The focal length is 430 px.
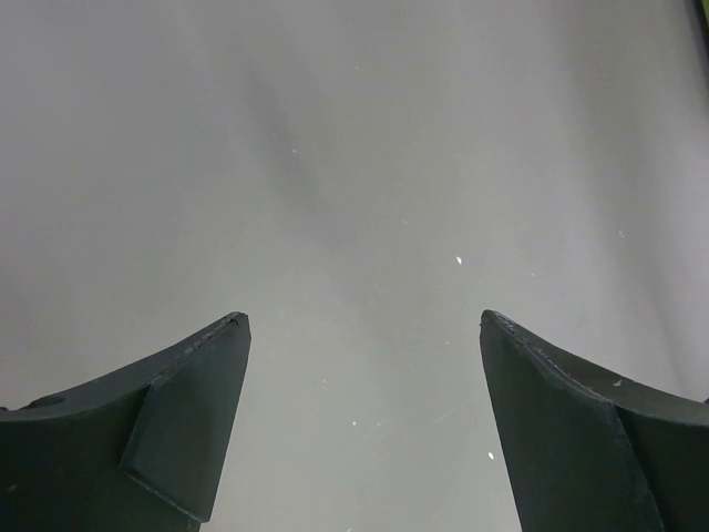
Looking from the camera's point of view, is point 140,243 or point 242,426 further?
point 242,426

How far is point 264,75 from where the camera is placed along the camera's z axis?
11.16 inches

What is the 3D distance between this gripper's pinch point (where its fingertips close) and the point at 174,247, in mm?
181

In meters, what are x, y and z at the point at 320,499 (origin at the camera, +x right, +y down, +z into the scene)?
(-0.031, 0.184, 0.340)

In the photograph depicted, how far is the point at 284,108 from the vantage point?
0.953ft

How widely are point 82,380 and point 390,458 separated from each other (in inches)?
9.26

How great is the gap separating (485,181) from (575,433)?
296 millimetres

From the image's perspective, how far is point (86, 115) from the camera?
0.831 ft

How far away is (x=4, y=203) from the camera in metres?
0.245

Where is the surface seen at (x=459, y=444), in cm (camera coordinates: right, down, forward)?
(8.7, 15.7, 38.0)

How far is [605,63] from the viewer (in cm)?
37.8

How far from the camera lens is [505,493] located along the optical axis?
40.8cm

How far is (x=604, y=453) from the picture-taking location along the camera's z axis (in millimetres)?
71

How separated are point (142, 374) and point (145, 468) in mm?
19

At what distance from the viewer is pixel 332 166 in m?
0.307

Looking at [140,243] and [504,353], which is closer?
[504,353]

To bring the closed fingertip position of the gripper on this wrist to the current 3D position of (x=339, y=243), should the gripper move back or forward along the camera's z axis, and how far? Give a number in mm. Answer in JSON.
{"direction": "forward", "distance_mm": 168}

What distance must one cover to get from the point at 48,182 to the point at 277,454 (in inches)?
9.34

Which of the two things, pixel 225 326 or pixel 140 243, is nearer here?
pixel 225 326

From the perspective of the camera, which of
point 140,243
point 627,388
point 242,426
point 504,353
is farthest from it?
point 242,426

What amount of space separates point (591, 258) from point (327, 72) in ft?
0.951

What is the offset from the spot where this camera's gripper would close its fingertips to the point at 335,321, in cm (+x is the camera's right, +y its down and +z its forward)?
(-2.0, 2.2, 17.5)

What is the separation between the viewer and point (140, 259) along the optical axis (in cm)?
27.3

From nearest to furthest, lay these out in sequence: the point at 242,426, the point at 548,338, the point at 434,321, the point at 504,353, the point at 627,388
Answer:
1. the point at 627,388
2. the point at 504,353
3. the point at 242,426
4. the point at 434,321
5. the point at 548,338

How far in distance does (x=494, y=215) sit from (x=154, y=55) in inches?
10.65

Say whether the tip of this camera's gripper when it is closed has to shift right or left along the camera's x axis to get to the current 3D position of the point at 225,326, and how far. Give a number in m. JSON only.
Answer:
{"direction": "left", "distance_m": 0.041}

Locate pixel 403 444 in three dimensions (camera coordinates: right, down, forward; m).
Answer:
(0.036, 0.149, 0.360)
